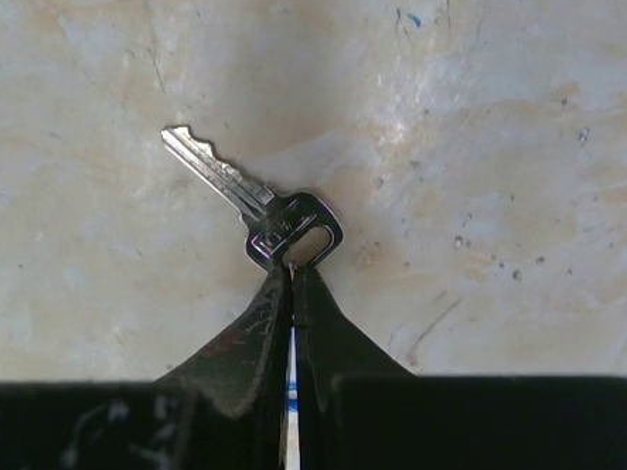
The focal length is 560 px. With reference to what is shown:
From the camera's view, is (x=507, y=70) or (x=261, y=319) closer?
(x=261, y=319)

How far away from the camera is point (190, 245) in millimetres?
149

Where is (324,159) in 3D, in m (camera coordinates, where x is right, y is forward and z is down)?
(0.003, 0.139, -0.019)

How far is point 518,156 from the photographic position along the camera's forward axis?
0.141m

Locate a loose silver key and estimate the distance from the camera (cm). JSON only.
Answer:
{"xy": [234, 180], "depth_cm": 14.1}

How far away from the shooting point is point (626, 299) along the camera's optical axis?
0.164 metres

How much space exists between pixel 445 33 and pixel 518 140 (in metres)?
0.034

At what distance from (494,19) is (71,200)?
0.371 ft

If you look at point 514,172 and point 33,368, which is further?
point 33,368

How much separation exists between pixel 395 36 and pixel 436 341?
9.1 centimetres

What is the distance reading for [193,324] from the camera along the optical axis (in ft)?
0.532

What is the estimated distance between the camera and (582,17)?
0.125 meters

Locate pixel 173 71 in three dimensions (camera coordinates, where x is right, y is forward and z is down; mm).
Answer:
(-33, 127, -38)

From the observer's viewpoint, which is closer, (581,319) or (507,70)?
(507,70)

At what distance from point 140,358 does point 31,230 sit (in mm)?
50

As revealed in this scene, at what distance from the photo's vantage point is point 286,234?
5.76 inches

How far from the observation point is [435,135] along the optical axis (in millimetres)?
137

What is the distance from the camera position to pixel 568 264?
158mm
